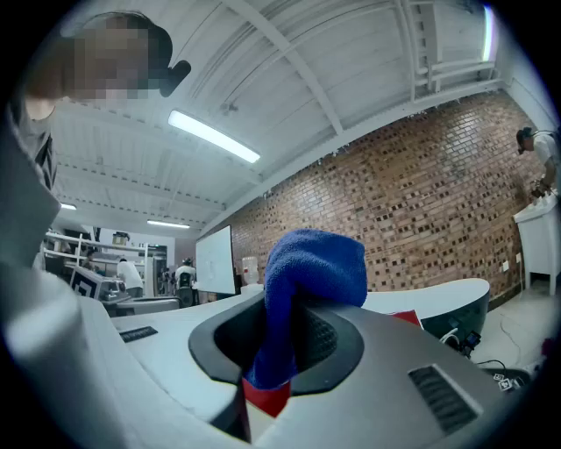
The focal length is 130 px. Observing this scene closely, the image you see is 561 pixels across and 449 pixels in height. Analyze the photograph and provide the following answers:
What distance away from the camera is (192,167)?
2487 millimetres

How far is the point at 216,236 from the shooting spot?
2.161 metres

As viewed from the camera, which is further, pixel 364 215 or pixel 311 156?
pixel 311 156

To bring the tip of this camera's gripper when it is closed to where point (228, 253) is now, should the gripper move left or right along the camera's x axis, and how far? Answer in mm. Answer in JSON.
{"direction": "left", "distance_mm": 719}

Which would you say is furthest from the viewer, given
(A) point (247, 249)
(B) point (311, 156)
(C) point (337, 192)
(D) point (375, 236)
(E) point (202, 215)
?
(E) point (202, 215)

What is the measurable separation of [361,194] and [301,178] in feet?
3.564

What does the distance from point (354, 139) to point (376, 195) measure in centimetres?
100.6

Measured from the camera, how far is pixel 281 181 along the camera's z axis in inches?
102.11

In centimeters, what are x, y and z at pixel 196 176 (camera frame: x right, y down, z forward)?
(-192.7, -119.2, 279.4)

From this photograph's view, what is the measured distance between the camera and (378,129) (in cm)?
146.5

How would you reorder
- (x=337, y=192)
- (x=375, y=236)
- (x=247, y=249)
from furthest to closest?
(x=247, y=249) → (x=337, y=192) → (x=375, y=236)

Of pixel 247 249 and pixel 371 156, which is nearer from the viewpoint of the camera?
pixel 371 156

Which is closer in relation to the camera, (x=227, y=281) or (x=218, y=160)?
(x=227, y=281)

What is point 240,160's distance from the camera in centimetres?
254.3

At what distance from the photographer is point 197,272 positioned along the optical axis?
8.088 feet

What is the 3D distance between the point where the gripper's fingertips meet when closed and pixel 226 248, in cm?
199.7

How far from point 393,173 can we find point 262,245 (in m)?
2.488

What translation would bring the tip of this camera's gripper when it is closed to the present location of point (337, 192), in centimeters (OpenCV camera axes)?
(89.3, -54.5, 169.1)

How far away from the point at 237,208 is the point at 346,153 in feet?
9.387

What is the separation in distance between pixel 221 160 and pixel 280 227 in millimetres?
1744

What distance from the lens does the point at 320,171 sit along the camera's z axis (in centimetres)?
204.2

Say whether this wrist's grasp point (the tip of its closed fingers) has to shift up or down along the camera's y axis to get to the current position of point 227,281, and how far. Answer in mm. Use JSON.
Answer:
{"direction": "down", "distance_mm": 767}

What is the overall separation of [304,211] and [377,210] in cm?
107.1

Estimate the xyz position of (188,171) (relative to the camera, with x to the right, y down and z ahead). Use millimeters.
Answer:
(-2036, -1256, 2574)

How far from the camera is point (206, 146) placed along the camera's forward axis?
2.074m

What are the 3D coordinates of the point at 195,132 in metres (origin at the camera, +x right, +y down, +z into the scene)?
(-1.017, -1.160, 1.287)

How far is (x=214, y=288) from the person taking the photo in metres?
1.989
